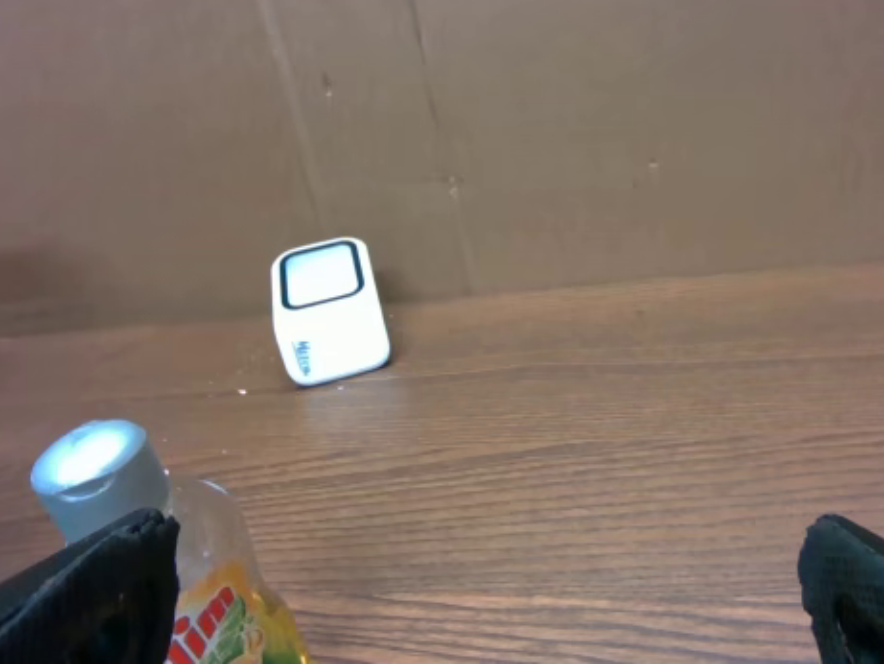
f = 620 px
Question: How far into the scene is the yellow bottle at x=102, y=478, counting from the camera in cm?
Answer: 17.7 cm

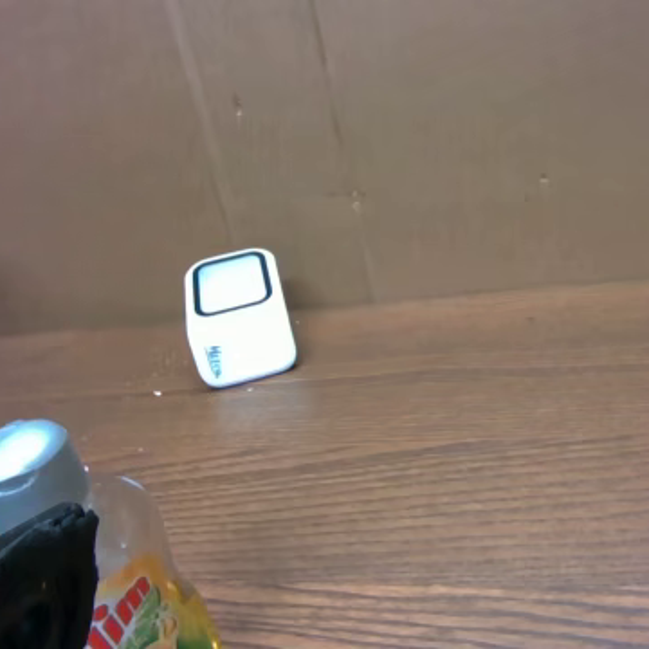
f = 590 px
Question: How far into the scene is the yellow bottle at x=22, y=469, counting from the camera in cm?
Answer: 17.8 cm

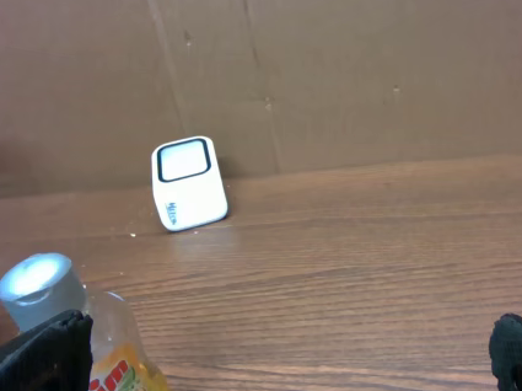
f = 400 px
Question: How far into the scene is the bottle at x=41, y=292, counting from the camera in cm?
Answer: 17.8 cm

